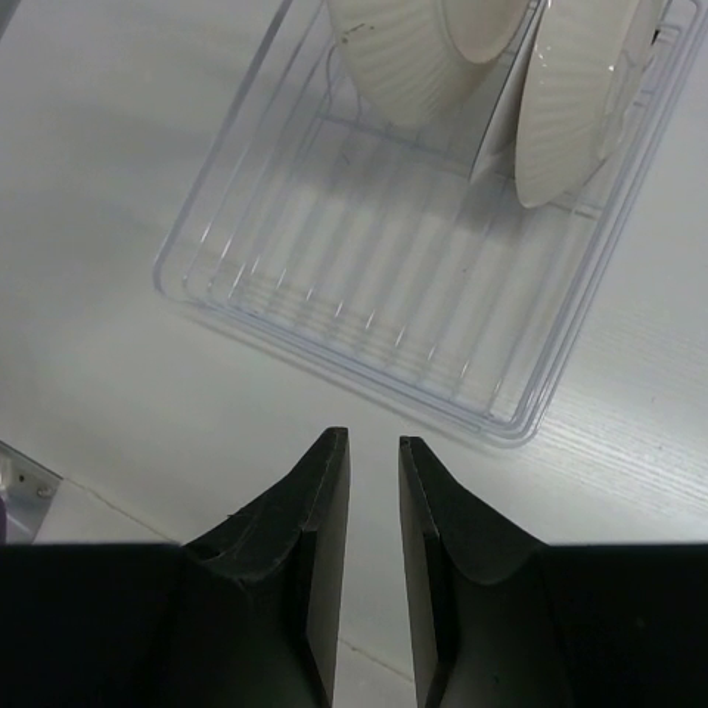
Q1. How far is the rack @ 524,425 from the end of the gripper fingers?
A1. approximately 34.5cm

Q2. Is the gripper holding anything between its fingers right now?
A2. No, it's empty.

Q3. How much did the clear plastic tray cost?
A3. Can't tell from the photo.

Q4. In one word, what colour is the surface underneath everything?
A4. White

